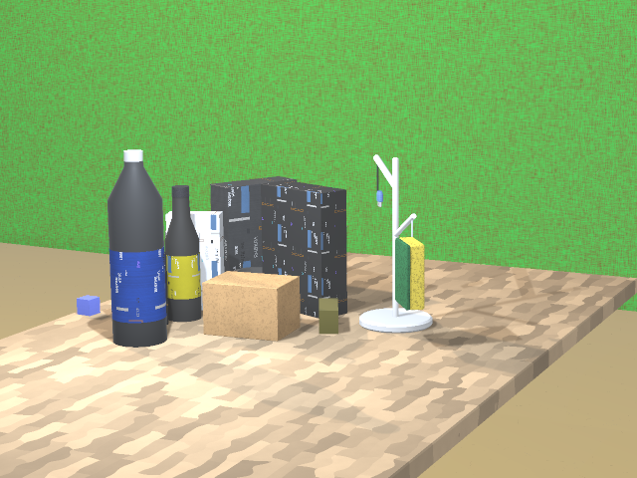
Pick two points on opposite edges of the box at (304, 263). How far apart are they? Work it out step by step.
Real size ≈ 22.7 cm
Endpoints: (303, 183), (305, 313)
Apparent size = sqrt((305 - 303)^2 + (313 - 183)^2) = 130 px
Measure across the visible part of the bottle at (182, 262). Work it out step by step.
Real size ≈ 23.3 cm
Endpoints: (180, 185), (184, 320)
Apparent size = sqrt((184 - 180)^2 + (320 - 185)^2) = 135 px
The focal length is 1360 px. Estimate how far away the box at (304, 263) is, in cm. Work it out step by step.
Depth = focal length * real size / apparent size = 1360 * 22.7 / 130 = 237.5 cm
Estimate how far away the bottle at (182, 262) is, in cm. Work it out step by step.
Depth = focal length * real size / apparent size = 1360 * 23.3 / 135 = 234.7 cm
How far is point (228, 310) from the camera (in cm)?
222.4
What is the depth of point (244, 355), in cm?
212.4
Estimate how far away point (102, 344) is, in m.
2.20
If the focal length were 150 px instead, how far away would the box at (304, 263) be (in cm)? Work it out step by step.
Depth = focal length * real size / apparent size = 150 * 22.7 / 130 = 26.2 cm
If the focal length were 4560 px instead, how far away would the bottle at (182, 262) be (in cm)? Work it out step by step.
Depth = focal length * real size / apparent size = 4560 * 23.3 / 135 = 787.0 cm
